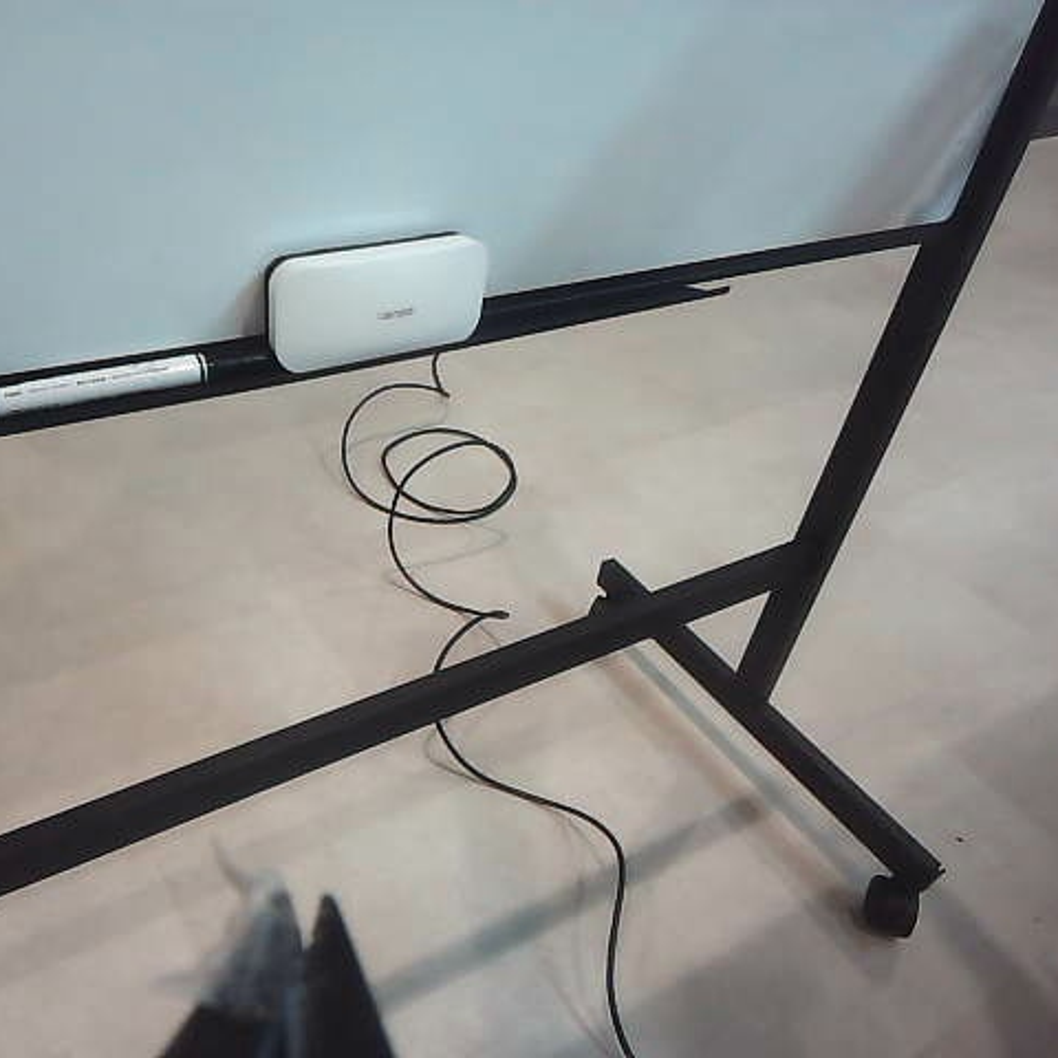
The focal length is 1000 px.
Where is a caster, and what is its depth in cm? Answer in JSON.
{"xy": [889, 900], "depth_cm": 104.6}
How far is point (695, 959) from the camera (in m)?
1.021
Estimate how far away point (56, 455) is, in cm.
161.2
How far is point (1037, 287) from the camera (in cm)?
254.6
